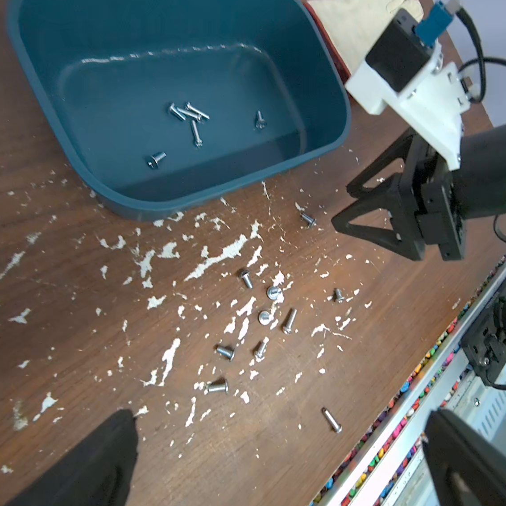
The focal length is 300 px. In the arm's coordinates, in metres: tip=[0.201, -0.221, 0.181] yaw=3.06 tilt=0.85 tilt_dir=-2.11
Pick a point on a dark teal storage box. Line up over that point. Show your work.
Dark teal storage box: pixel (118, 52)
Where the gripper would land: (181, 376)
Gap right in the image ≈ -0.078 m
Gap up in the image ≈ 0.251 m
Image right, in the arm's axes = (cos(yaw), sin(yaw)) = (cos(3.06), sin(3.06)) = (-0.997, 0.082)
Image up, in the arm's axes = (-sin(yaw), cos(yaw)) = (-0.082, -0.997)
Move = gap right × image right + gap up × image up = -0.078 × (-0.997, 0.082) + 0.251 × (-0.082, -0.997) = (0.057, -0.257) m
Goal = tip + move = (0.201, -0.221) + (0.057, -0.257) = (0.258, -0.478) m
Distance to move = √(0.057² + (-0.257)²) = 0.263 m
Lined up already (within 0.02 m)? 0.263 ≥ 0.02, so no
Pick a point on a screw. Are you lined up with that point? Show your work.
Screw: pixel (332, 420)
Where the gripper would land: (181, 376)
Gap right in the image ≈ 0.144 m
Gap up in the image ≈ -0.043 m
Image right, in the arm's axes = (cos(yaw), sin(yaw)) = (cos(3.06), sin(3.06)) = (-0.997, 0.082)
Image up, in the arm's axes = (-sin(yaw), cos(yaw)) = (-0.082, -0.997)
Move = gap right × image right + gap up × image up = 0.144 × (-0.997, 0.082) + (-0.043) × (-0.082, -0.997) = (-0.140, 0.055) m
Goal = tip + move = (0.201, -0.221) + (-0.140, 0.055) = (0.061, -0.166) m
Distance to move = √((-0.140)² + 0.055²) = 0.150 m
Lined up (within 0.02 m)? 0.150 ≥ 0.02, so no
